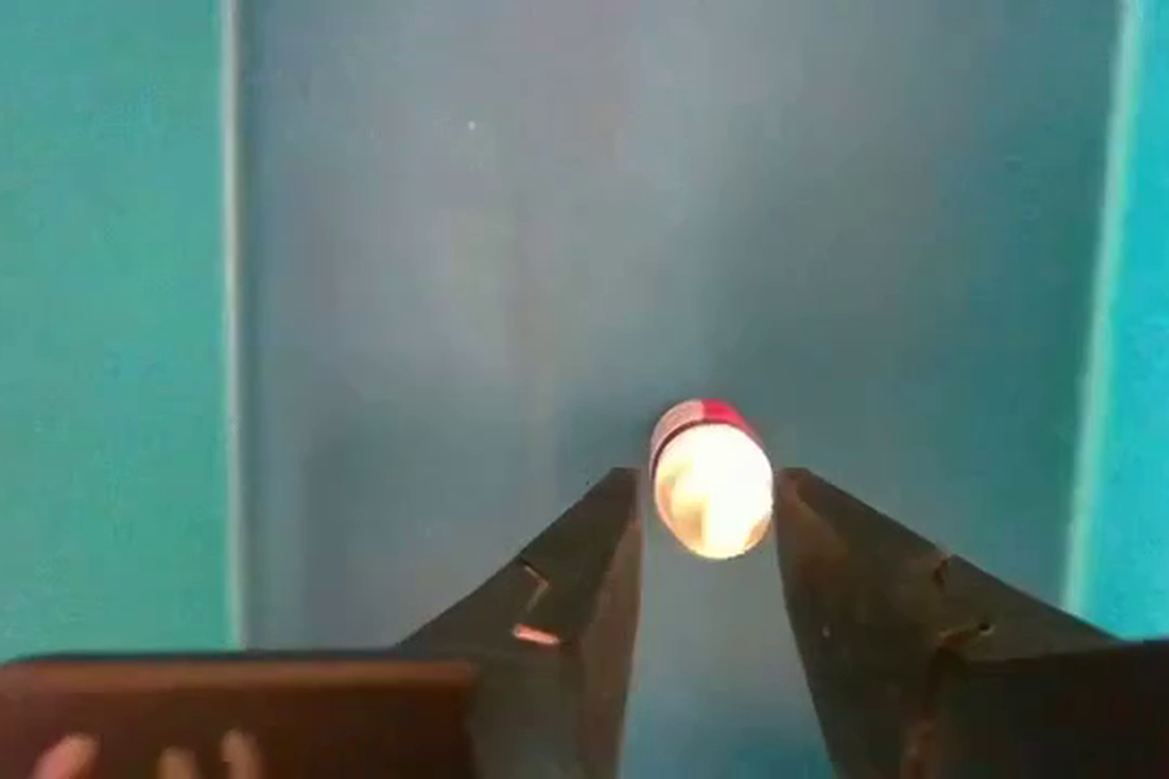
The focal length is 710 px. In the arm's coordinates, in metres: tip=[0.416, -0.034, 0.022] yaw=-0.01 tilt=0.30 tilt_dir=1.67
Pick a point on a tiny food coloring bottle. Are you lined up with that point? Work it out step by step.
Tiny food coloring bottle: at (711, 481)
Spot straight below the gripper: (722, 508)
Offset right in the picture ≈ -0.002 m
Offset up in the picture ≈ 0.007 m
Picture right, in the arm's axes = (cos(yaw), sin(yaw)) = (cos(-0.01), sin(-0.01)) = (1.000, -0.010)
Picture up, in the arm's axes = (-sin(yaw), cos(yaw)) = (0.010, 1.000)
Move = offset right · picture right + offset up · picture up = -0.002 · (1.000, -0.010) + 0.007 · (0.010, 1.000) = (-0.002, 0.007) m
New position = tip + move = (0.416, -0.034) + (-0.002, 0.007) = (0.414, -0.027) m
Length of the move = √((-0.002)² + 0.007²) = 0.007 m
Lined up (within 0.02 m)? 0.007 < 0.02, so yes
